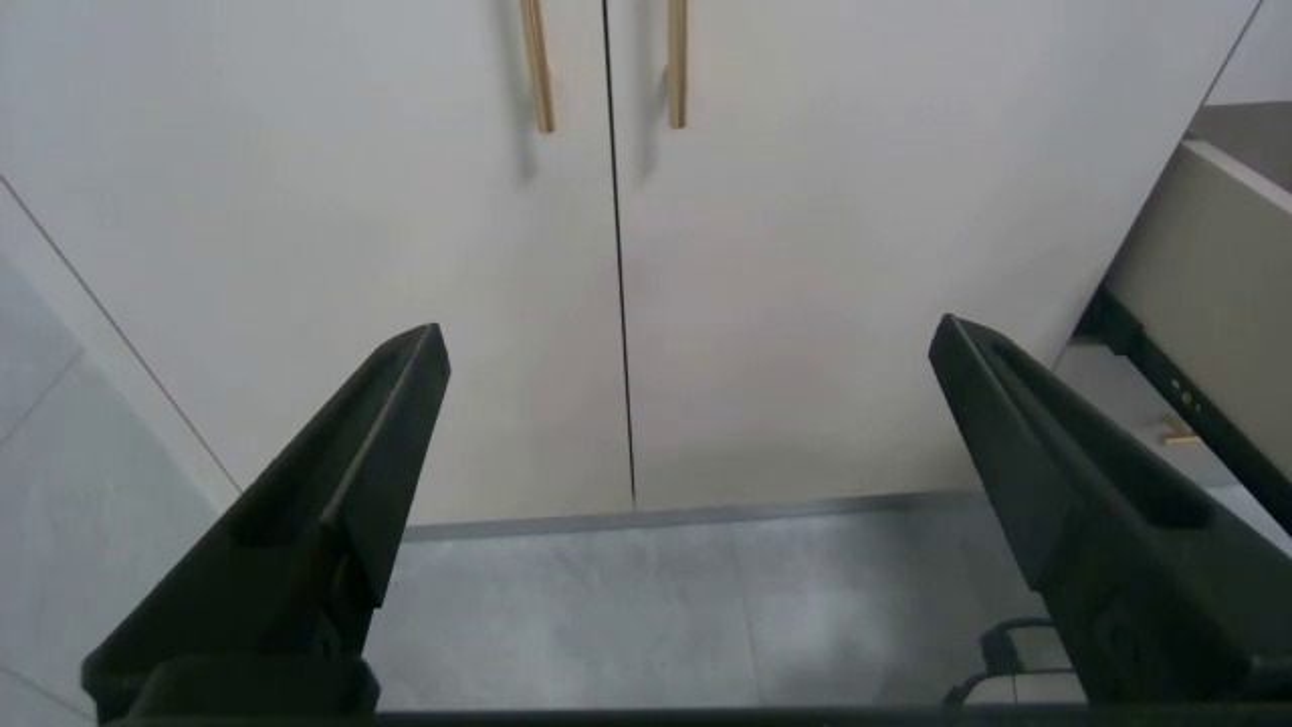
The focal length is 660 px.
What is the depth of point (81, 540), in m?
0.496
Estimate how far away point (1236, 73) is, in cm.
41.2
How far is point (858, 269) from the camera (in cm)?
50.0
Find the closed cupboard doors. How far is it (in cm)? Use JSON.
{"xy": [604, 241], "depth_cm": 46.2}
